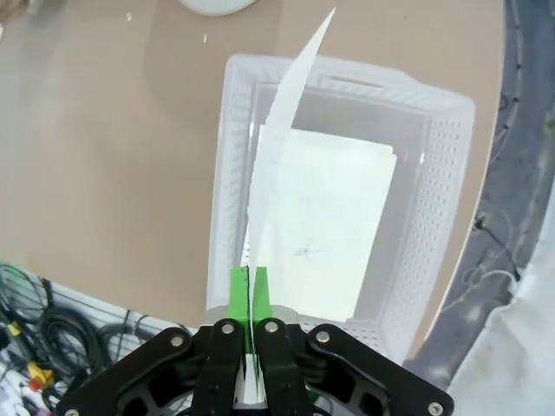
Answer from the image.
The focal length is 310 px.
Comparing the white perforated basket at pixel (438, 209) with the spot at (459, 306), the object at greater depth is the spot at (459, 306).
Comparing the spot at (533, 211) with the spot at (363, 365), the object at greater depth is the spot at (533, 211).
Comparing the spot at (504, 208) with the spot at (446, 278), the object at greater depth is the spot at (504, 208).
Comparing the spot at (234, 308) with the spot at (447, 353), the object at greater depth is the spot at (447, 353).
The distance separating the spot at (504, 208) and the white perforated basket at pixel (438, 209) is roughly 124.4 cm.
